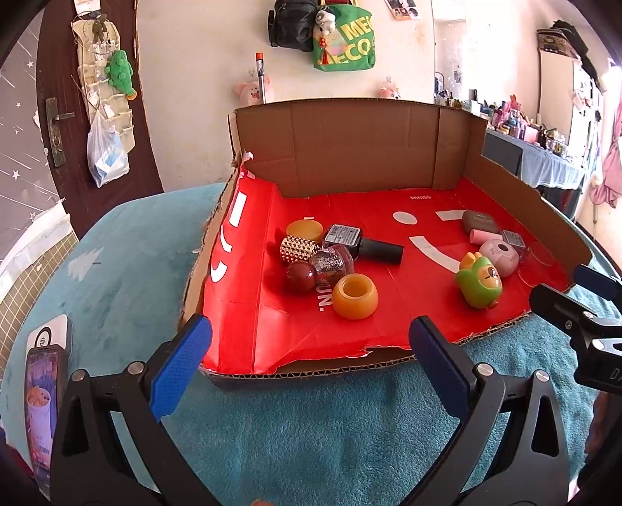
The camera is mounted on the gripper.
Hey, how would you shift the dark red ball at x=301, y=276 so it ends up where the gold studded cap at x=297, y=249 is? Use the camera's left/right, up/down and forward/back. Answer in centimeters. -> left by 0.4, up by 2.1, forward by 2.4
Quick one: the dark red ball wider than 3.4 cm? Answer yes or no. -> No.
